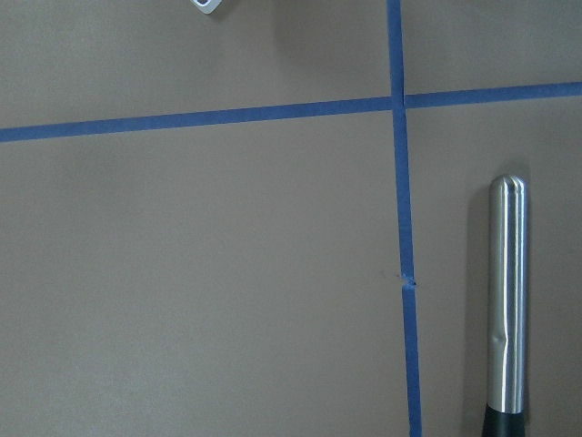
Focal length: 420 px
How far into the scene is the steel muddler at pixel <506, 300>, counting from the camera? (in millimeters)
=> 309 mm.
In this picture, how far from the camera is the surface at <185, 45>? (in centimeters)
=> 31 cm.
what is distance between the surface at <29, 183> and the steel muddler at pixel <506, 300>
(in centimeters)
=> 37 cm.
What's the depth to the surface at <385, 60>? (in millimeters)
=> 308 mm.
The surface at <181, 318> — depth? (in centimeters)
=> 33 cm.
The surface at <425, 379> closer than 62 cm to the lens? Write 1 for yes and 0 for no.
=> 1
